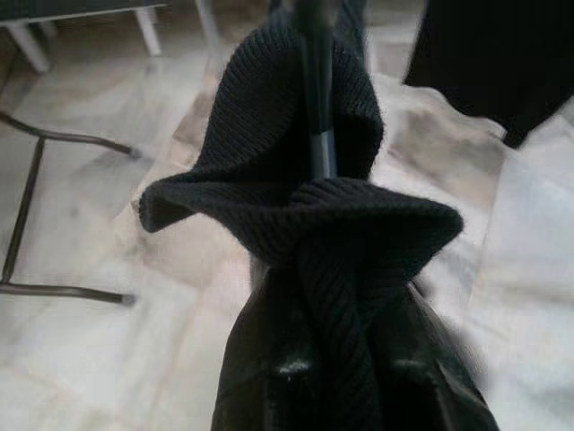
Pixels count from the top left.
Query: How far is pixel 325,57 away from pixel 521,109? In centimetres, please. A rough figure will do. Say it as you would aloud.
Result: One hundred two centimetres.
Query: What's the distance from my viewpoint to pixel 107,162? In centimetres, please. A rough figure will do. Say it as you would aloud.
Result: One hundred two centimetres.
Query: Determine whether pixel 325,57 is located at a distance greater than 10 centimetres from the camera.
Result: No.
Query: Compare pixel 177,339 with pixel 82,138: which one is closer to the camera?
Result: Pixel 177,339.
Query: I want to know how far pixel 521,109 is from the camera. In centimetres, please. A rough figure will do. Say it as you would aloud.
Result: Ninety centimetres.
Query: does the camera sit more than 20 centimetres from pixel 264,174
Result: No.
